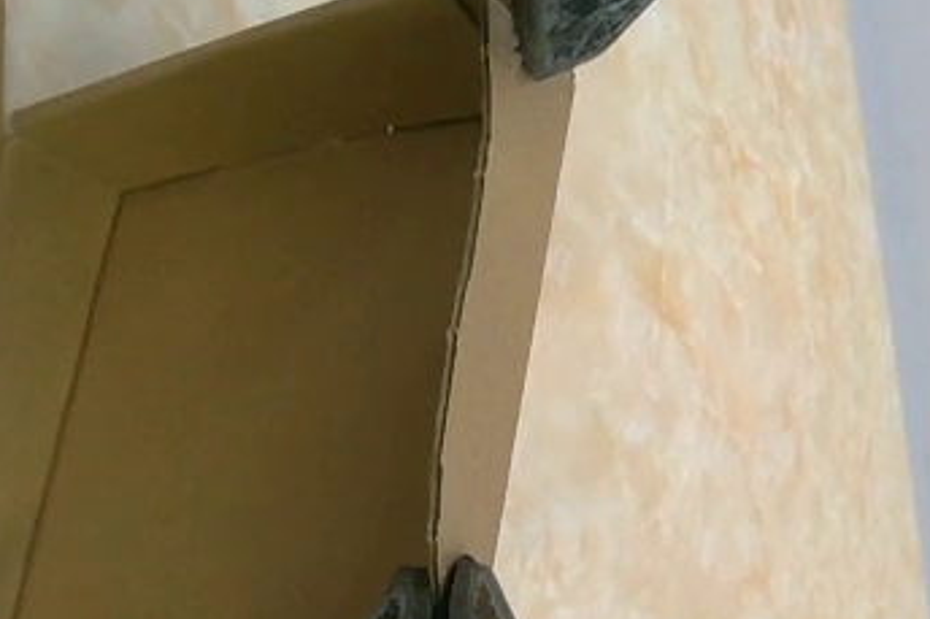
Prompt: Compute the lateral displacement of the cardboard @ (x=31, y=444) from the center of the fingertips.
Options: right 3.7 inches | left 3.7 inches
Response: left 3.7 inches

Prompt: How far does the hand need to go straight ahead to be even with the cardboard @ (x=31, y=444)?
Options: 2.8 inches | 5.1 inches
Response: 2.8 inches

